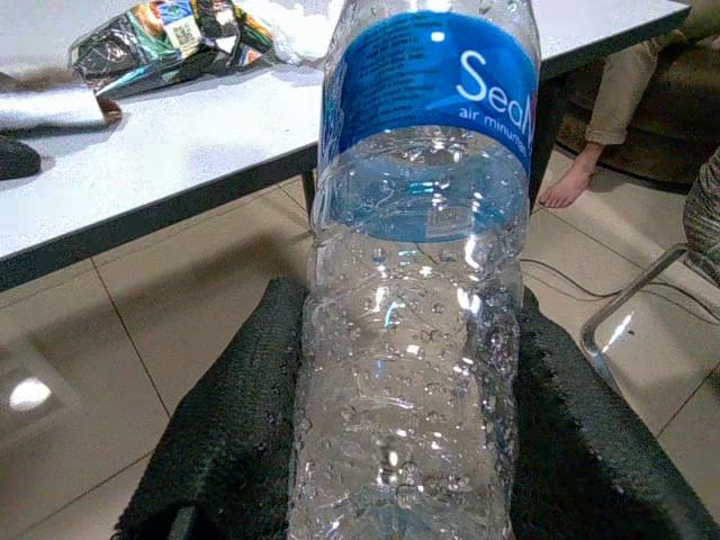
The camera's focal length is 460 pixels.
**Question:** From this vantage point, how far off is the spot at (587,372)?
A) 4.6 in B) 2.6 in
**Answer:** B

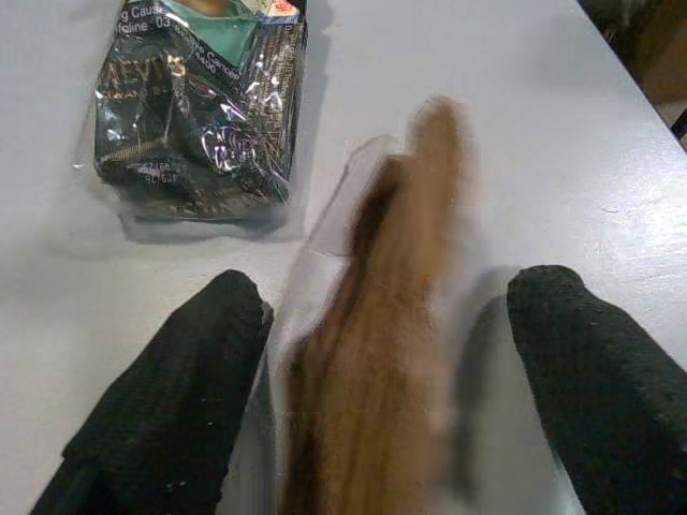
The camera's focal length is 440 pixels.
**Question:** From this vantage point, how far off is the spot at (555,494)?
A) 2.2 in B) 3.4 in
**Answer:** B

